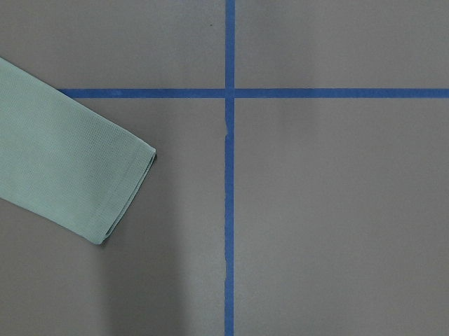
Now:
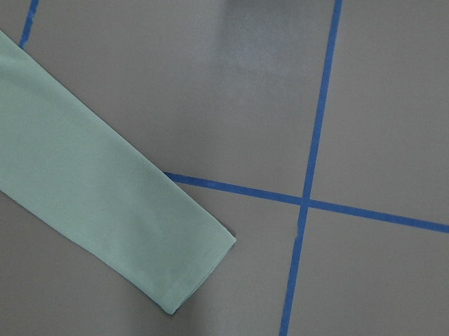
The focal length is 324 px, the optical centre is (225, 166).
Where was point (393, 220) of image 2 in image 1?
[334, 94]
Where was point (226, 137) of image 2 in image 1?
[123, 32]
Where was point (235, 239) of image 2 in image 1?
[155, 150]
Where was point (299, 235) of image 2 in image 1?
[228, 132]
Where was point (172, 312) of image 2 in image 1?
[99, 242]
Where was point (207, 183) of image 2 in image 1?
[111, 91]
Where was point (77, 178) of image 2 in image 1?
out of view
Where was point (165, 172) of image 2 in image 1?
[59, 89]
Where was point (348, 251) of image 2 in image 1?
[287, 140]
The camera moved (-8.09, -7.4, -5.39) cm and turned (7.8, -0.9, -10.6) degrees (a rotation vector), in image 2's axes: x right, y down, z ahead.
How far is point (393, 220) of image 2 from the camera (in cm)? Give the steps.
In image 1: (334, 94)
Lens distortion: small
Without the rotation = (334, 94) rotated by (-7.8, 0.9, 10.6) degrees = (345, 160)
Parallax in y = 160 - 220 = -60 px
Pixels from centre = 160 - 166 = -6 px
Depth = (focal length * move down - pixels from centre * move ahead) / parallax = (324 * (-7.4) - (-6) * (-5.39)) / (-60) = (-2397.6 - 32.34) / (-60) = -2429.94 / (-60) = 40.5 cm
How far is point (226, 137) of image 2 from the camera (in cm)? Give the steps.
In image 1: (123, 32)
Lens distortion: small
Without the rotation = (123, 32) rotated by (-7.8, 0.9, 10.6) degrees = (154, 67)
Parallax in x = 154 - 226 = -72 px
Pixels from centre = 154 - 225 = -71 px
Depth = (focal length * move right - pixels from centre * move ahead) / parallax = (324 * (-8.09) - (-71) * (-5.39)) / (-72) = (-2621.16 - 382.69) / (-72) = -3003.85 / (-72) = 41.7 cm
